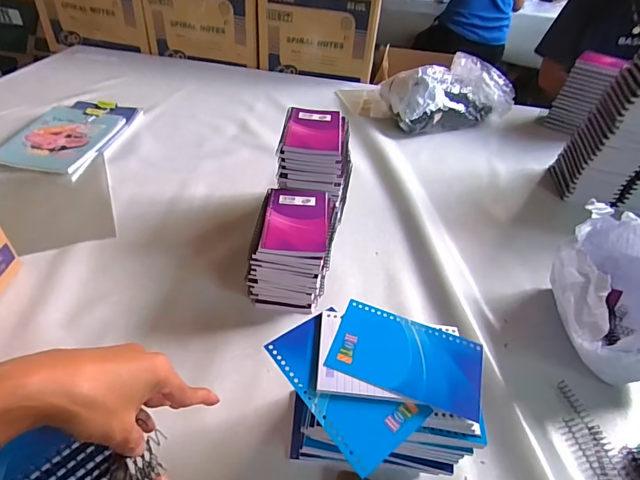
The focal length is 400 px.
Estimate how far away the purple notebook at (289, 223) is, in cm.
52.4
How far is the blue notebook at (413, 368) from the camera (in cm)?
35.3
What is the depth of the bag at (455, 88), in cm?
102.5
